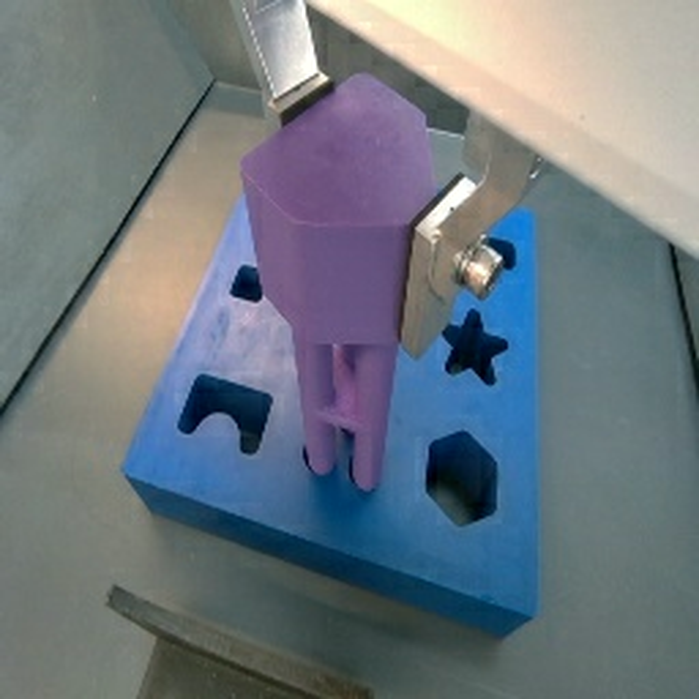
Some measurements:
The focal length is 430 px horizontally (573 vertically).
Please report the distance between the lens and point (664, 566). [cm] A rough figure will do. About 26 centimeters from the camera.
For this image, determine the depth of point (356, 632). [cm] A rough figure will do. 25 centimeters or so.
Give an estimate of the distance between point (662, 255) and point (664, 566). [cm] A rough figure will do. That's roughly 22 centimeters.
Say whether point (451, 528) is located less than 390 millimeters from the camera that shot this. Yes
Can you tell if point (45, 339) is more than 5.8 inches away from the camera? Yes
